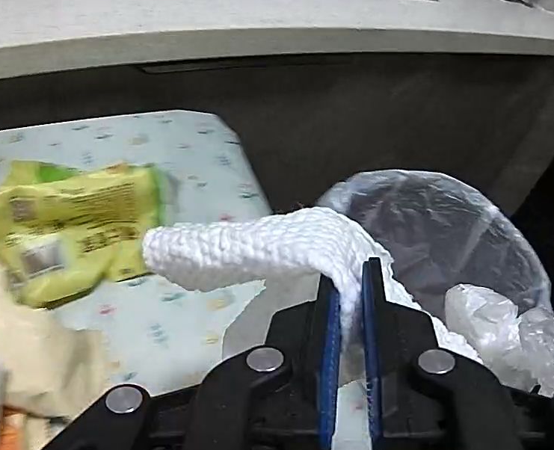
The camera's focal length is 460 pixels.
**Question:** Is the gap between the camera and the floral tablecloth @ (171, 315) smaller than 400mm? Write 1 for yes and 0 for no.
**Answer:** 1

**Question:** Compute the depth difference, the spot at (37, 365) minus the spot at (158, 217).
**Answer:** -98mm

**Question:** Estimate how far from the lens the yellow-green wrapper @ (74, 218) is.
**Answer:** 314mm

